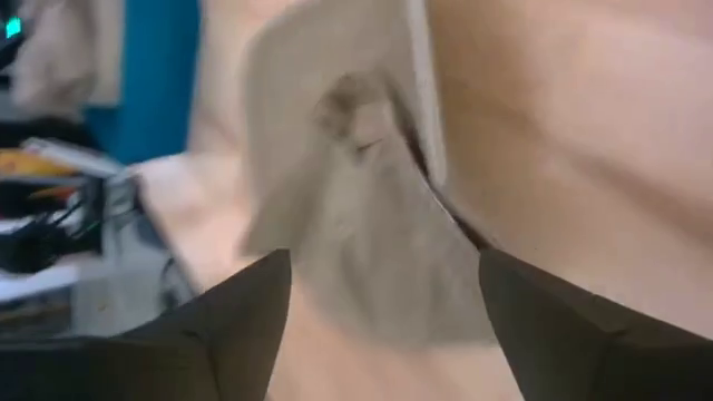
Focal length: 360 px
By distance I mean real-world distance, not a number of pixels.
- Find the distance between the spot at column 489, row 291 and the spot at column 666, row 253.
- 0.084m
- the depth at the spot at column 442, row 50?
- 0.181m
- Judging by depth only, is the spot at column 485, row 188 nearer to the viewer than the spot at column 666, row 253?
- No
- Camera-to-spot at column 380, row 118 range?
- 0.207m
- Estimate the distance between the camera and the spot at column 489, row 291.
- 0.100m
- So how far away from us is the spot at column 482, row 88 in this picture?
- 0.170m
